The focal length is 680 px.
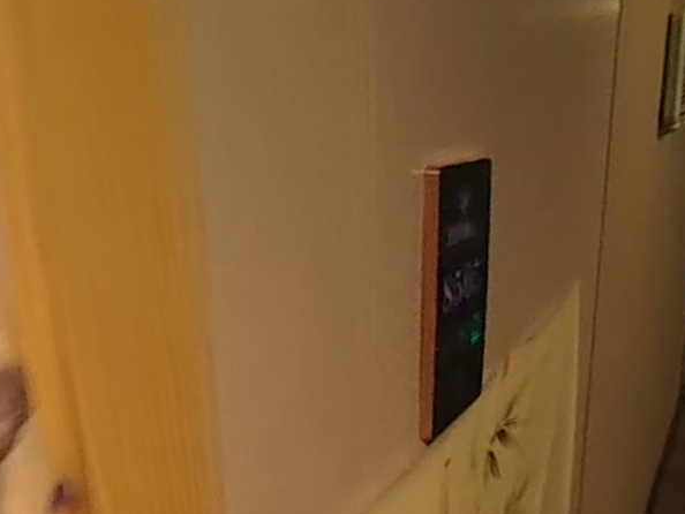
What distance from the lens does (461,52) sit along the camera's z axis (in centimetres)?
140.7

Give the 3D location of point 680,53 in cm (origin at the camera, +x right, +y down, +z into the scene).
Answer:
(69.0, -41.5, 143.9)

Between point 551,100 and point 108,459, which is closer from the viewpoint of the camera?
point 108,459

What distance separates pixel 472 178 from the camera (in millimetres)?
578

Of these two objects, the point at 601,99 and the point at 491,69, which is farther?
the point at 491,69

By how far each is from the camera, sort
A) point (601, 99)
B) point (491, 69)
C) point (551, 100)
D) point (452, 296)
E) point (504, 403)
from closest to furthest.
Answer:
point (452, 296), point (504, 403), point (601, 99), point (551, 100), point (491, 69)

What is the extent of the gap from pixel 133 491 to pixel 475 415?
458mm

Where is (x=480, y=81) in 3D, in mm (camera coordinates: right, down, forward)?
(275, -351, 1384)

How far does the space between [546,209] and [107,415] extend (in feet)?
3.713

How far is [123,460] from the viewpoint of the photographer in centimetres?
27.3

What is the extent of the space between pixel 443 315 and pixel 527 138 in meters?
0.814

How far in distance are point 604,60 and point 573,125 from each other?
4.77 inches

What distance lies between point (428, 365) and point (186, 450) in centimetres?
29.3

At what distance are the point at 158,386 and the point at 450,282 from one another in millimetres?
325

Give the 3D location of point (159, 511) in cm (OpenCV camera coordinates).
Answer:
(-8.0, 11.1, 28.8)

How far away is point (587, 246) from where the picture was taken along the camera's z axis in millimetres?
1182

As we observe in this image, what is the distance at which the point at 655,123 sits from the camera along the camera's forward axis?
1559 mm

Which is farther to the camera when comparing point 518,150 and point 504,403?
point 518,150

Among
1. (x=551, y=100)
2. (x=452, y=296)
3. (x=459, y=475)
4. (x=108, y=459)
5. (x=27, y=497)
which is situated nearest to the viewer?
(x=27, y=497)

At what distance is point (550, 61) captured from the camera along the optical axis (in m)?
1.211

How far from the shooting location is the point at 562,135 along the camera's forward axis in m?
1.196

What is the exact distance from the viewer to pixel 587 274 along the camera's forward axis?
1194mm

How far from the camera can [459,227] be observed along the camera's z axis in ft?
1.857
